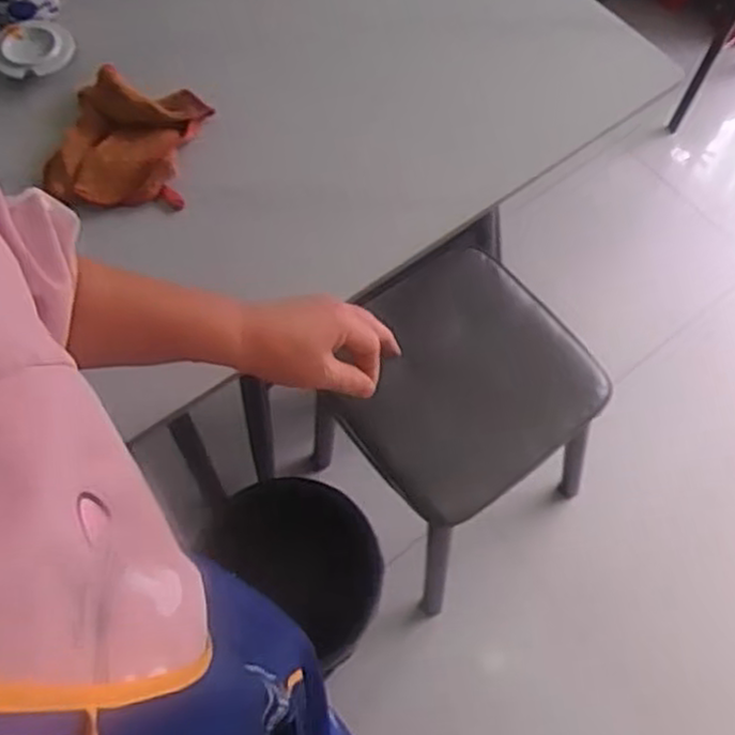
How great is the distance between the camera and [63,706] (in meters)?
0.257

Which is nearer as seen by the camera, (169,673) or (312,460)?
(169,673)

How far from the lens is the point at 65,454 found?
27.9cm

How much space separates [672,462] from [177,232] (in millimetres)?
1299

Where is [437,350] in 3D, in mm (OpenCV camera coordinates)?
(92, -23, 1015)

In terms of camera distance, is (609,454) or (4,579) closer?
(4,579)

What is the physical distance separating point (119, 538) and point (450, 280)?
0.775 meters

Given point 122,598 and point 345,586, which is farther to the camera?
point 345,586

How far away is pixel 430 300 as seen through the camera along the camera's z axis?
1.031 metres

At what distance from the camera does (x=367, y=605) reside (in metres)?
1.084

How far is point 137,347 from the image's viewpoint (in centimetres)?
50.1

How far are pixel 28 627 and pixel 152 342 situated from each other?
0.277m

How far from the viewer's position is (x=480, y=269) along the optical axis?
103.6cm

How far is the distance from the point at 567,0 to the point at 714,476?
3.735 feet

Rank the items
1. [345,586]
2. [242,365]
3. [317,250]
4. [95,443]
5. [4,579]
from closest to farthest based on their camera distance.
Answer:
[4,579] < [95,443] < [242,365] < [317,250] < [345,586]

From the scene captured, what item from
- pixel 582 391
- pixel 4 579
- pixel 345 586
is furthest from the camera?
pixel 345 586

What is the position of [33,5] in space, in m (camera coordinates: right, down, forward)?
(-0.357, -0.389, 0.837)

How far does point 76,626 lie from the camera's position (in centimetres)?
27.1

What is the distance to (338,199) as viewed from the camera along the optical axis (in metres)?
0.765

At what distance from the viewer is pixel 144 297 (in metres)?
0.485

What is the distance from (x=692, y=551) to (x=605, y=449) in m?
0.285

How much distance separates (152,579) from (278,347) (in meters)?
0.210

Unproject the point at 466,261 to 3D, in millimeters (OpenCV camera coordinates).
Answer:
(136, -145, 1037)
